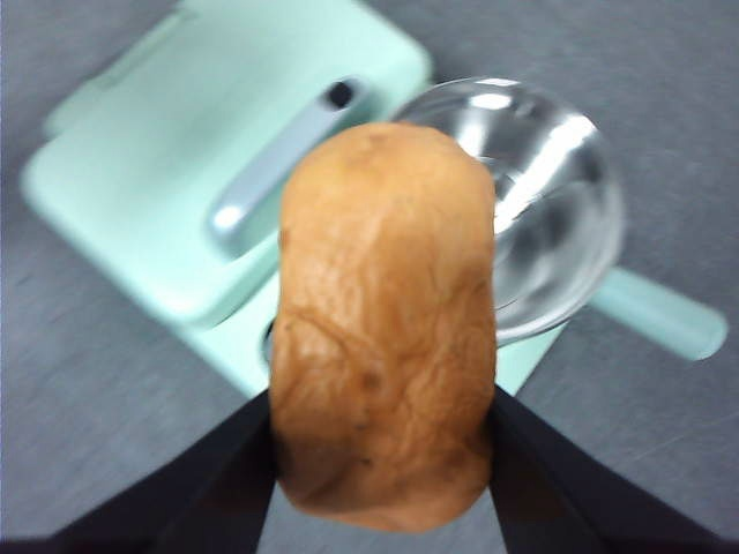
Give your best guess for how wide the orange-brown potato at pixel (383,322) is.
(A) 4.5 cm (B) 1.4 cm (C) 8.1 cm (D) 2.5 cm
A
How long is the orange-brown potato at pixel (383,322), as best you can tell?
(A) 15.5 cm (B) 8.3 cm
B
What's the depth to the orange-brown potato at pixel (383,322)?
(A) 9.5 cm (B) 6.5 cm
A
